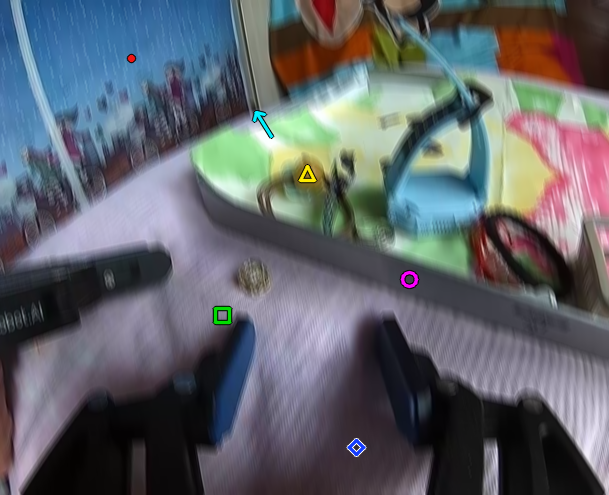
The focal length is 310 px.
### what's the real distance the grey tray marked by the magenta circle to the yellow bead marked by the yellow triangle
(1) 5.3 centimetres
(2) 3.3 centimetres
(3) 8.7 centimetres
(3) 8.7 centimetres

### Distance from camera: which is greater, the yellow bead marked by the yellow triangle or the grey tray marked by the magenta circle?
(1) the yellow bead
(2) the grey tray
(1) the yellow bead

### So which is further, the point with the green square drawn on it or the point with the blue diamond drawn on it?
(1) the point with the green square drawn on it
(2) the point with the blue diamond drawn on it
(1) the point with the green square drawn on it

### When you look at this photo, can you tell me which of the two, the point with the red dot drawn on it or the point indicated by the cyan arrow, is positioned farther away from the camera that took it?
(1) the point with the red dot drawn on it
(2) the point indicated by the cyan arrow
(2) the point indicated by the cyan arrow

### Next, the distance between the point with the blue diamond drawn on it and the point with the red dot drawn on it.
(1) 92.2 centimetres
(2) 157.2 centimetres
(1) 92.2 centimetres

